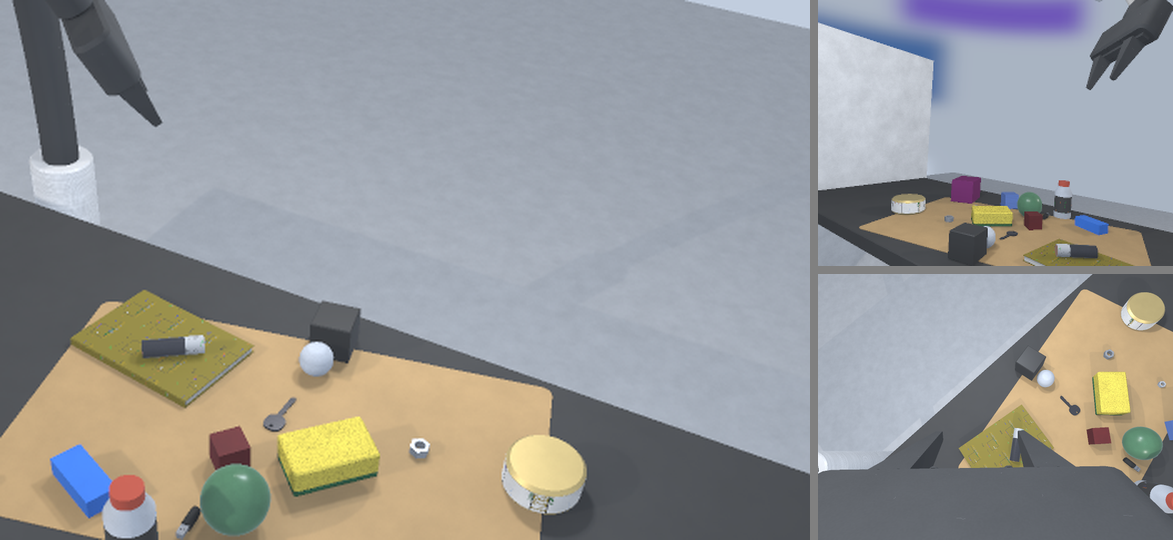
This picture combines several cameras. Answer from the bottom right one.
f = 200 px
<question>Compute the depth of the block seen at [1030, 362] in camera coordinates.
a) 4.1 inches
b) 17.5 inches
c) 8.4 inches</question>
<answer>b)</answer>
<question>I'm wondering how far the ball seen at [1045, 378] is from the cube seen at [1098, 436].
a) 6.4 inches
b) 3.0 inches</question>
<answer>a)</answer>
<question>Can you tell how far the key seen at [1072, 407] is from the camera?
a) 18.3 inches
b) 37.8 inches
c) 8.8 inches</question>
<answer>a)</answer>
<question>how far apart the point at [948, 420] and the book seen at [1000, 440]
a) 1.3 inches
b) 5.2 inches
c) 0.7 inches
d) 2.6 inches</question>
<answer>b)</answer>
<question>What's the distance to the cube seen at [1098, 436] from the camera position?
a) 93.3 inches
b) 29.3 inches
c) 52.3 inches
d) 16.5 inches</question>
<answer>d)</answer>
